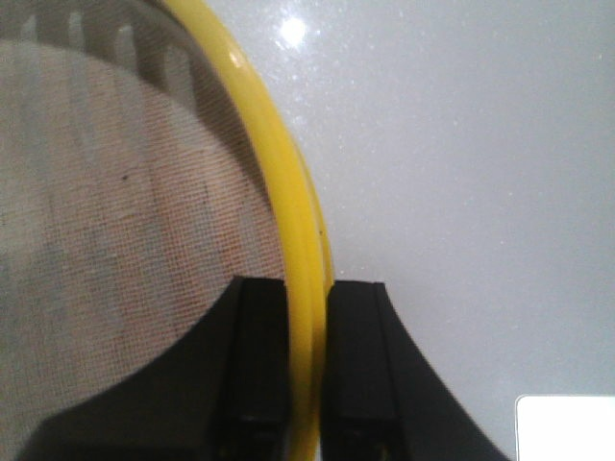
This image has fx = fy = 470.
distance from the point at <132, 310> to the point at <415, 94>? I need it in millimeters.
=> 124 mm
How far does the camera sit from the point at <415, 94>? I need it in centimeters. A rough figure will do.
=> 18 cm
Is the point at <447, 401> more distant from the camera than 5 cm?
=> Yes
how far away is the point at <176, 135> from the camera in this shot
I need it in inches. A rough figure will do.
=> 6 in
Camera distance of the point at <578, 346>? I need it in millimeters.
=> 161 mm
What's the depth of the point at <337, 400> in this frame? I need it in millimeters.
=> 75 mm
